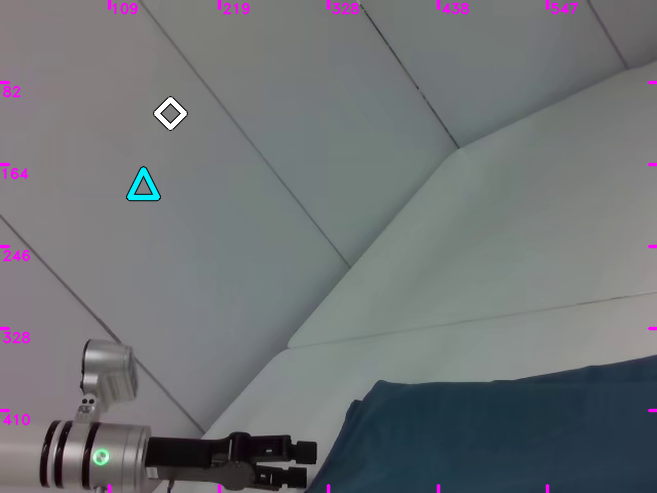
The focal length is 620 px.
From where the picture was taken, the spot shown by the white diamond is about 103.2 cm away.
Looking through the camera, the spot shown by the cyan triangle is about 99.1 cm away.
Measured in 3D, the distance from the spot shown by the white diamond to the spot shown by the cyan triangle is 13.1 cm.
